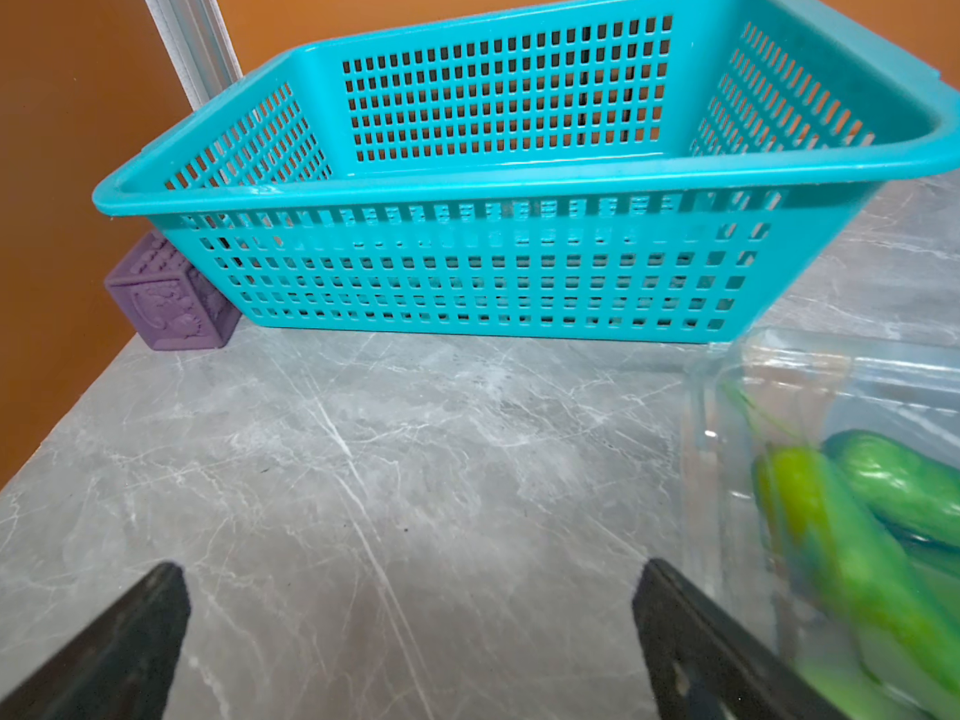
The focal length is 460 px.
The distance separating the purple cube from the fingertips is 0.249 metres.
